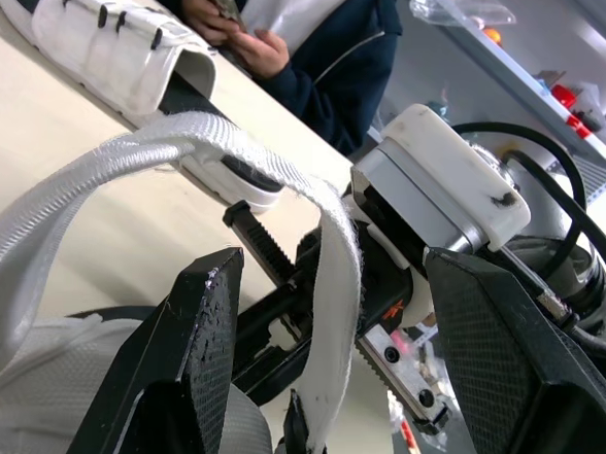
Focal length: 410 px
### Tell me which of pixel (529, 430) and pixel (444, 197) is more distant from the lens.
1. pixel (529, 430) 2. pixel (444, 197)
2

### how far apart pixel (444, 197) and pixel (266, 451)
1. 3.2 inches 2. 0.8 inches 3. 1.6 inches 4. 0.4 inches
1

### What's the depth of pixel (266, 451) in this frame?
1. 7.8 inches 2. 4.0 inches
2

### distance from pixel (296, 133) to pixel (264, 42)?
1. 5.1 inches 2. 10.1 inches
2

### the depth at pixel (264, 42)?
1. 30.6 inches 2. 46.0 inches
1

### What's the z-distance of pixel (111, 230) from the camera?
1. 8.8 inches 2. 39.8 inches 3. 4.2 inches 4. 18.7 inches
1

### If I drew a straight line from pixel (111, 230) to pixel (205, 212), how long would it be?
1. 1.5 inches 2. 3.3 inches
2

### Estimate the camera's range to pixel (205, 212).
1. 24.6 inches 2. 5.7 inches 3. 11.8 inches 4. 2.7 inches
3

